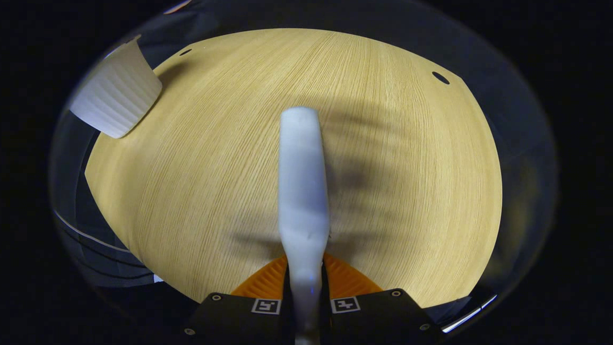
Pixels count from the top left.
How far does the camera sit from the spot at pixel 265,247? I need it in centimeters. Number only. 15.4
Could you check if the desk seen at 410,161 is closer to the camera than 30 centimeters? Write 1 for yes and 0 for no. 1
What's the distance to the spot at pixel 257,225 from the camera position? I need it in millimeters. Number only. 161
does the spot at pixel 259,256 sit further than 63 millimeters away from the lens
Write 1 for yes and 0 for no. 1
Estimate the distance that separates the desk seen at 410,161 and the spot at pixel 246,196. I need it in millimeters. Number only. 195
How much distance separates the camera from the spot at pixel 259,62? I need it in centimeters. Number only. 23.1
